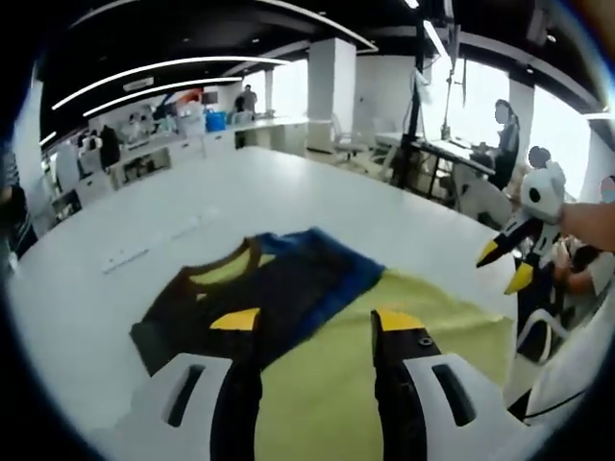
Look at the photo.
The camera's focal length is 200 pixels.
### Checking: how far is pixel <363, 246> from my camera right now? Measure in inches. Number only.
13.0

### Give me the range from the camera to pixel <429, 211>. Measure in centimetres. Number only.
44.7

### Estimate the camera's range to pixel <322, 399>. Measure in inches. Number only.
5.3

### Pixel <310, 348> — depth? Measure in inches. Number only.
7.1

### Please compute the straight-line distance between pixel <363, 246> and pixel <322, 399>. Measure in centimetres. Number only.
24.2

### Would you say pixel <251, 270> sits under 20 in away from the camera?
yep

